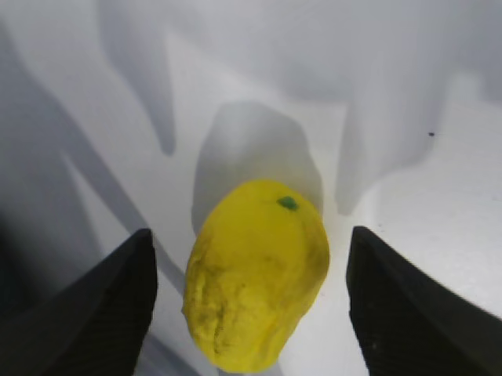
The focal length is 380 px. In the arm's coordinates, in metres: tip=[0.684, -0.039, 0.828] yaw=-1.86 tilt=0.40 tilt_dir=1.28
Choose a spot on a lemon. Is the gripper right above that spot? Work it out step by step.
Lemon: at (256, 275)
Spot straight below the gripper: (248, 254)
Offset right in the image ~ 0.004 m
Offset up in the image ~ -0.004 m
Image right, in the arm's axes = (cos(yaw), sin(yaw)) = (cos(-1.86), sin(-1.86)) = (-0.285, -0.958)
Image up, in the arm's axes = (-sin(yaw), cos(yaw)) = (0.958, -0.285)
Move = offset right * image right + offset up * image up = 0.004 * (-0.285, -0.958) + (-0.004) * (0.958, -0.285) = (-0.005, -0.003) m
Target = tip + move = (0.684, -0.039) + (-0.005, -0.003) = (0.679, -0.042) m
Length of the move = sqrt((-0.005)**2 + (-0.003)**2) = 0.006 m
Lined up (within 0.02 m)? 0.006 < 0.02, so yes
